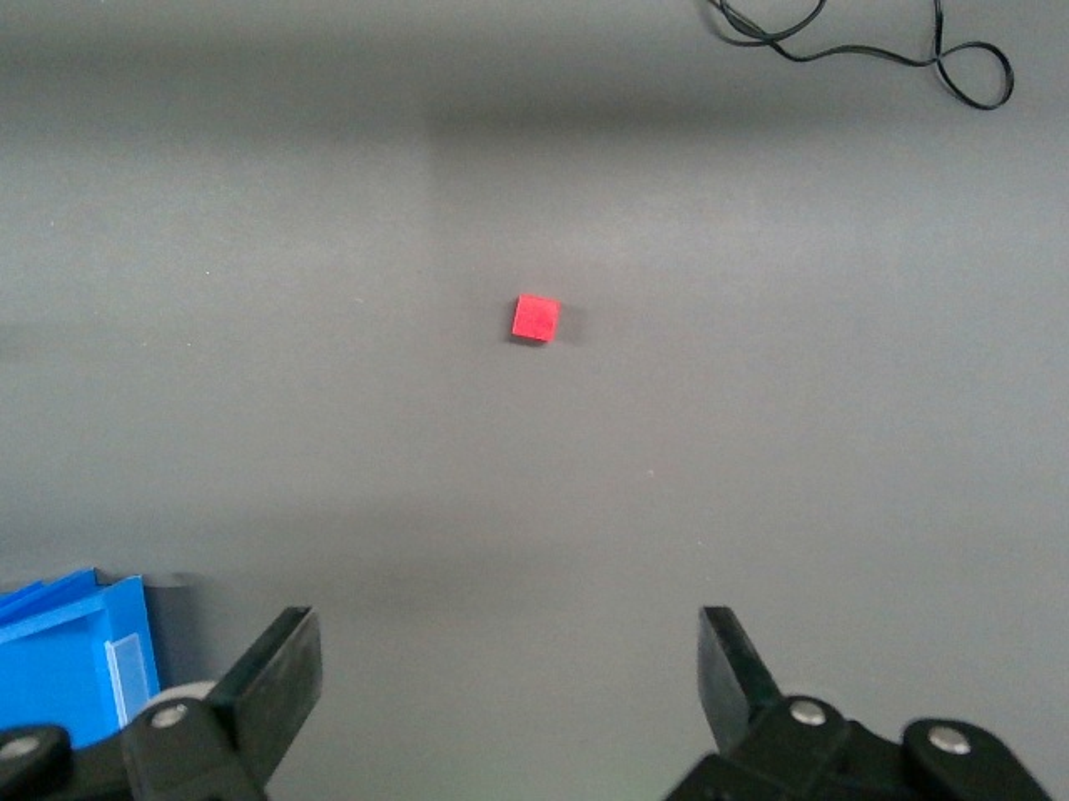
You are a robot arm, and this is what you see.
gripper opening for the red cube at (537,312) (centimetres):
3.9
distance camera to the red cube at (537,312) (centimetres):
58.3
